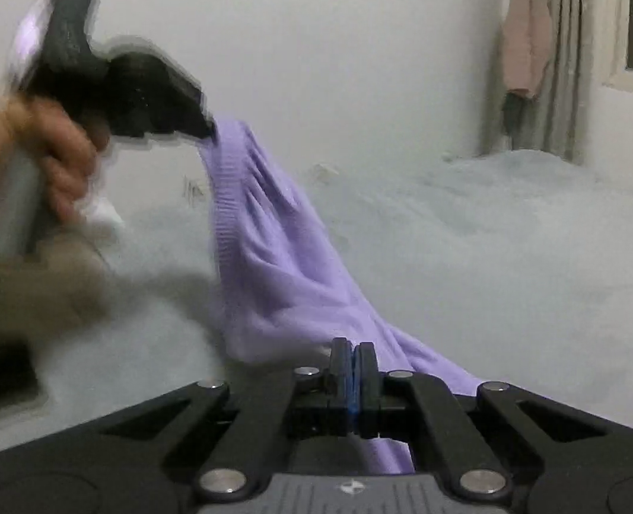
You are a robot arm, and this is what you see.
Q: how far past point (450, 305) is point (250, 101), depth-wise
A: Roughly 3.1ft
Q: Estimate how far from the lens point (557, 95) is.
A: Roughly 6.6ft
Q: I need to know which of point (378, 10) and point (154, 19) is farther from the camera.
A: Point (378, 10)
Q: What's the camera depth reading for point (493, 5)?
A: Roughly 6.9ft
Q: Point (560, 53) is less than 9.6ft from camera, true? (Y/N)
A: Y
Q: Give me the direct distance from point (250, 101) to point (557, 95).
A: Roughly 5.5ft
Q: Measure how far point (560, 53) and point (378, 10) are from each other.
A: Roughly 3.6ft
